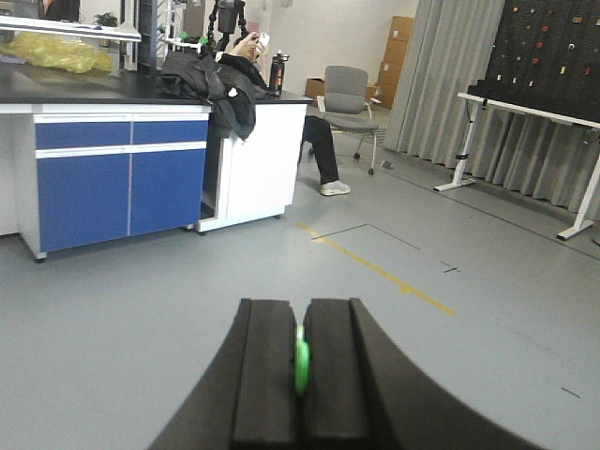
Q1. depth from camera for the spot at pixel (55, 113)
A1. About 6.0 ft

Q2. Need to know how much deeper the spot at pixel (401, 307) is than the spot at pixel (376, 373).
A2. About 6.8 ft

Q3. Which is the closer of the two, the spot at pixel (224, 109) or the spot at pixel (293, 331)?
A3. The spot at pixel (293, 331)

Q4. Estimate how far from the lens the spot at pixel (115, 182) is.
A4. About 6.9 ft

Q5. Distance of the spot at pixel (293, 331) relative to the spot at pixel (224, 109)?
A5. About 7.4 ft

Q6. how far away is the spot at pixel (311, 193) from the camera in this shot
A6. About 11.5 ft

Q7. Measure the straight-line distance from the spot at pixel (311, 193) to the spot at pixel (115, 182).
A7. About 5.5 ft

